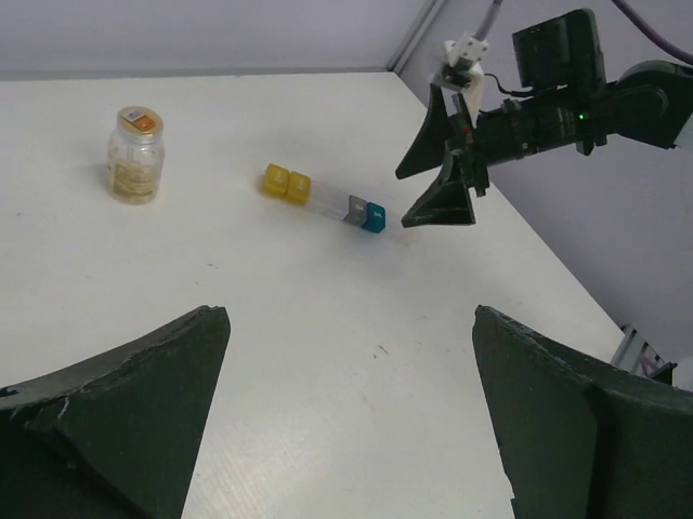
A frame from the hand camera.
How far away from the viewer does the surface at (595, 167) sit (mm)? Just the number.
757
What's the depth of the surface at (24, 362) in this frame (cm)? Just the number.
32.9
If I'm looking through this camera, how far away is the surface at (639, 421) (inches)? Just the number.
2.5
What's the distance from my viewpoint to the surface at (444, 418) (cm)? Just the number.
48.3
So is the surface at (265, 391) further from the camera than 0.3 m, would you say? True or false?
true
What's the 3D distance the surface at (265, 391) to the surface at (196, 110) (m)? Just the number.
0.391
